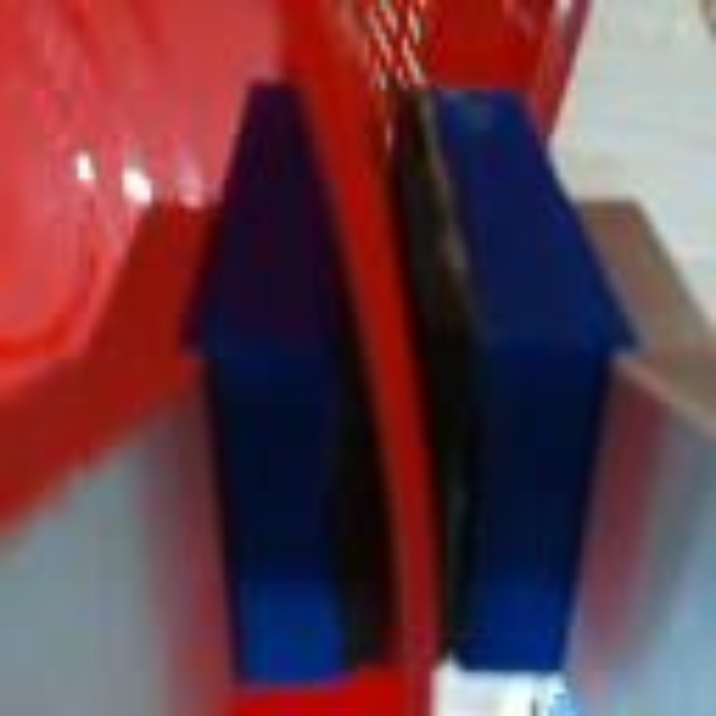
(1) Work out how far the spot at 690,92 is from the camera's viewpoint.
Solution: 13.8 inches
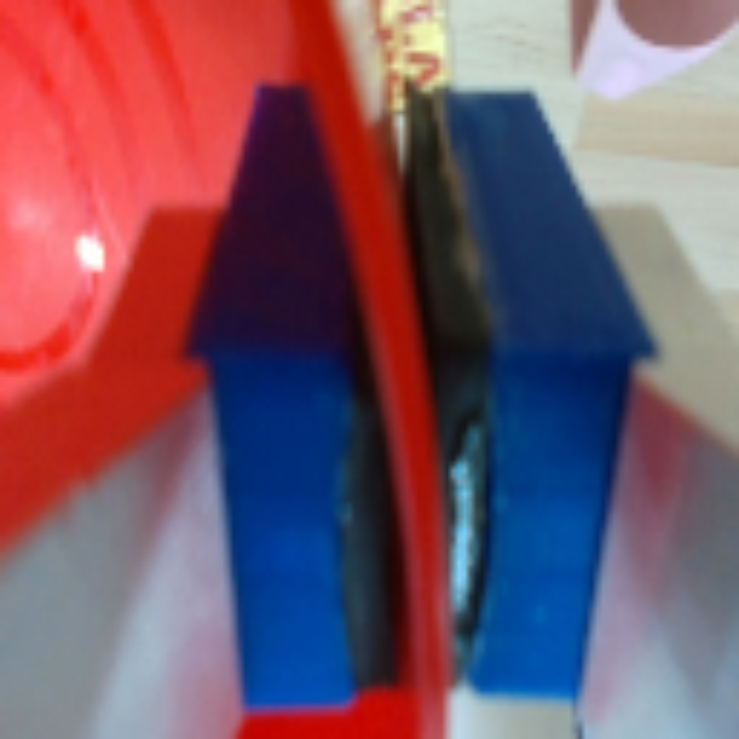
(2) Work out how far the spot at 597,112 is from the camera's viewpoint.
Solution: 16.4 inches
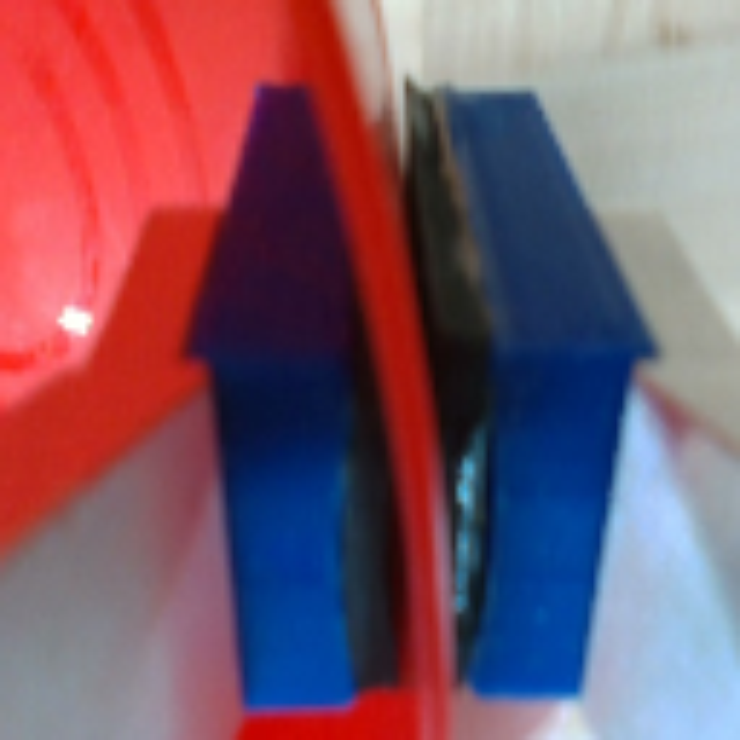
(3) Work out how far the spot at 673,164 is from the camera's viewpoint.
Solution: 8.3 inches
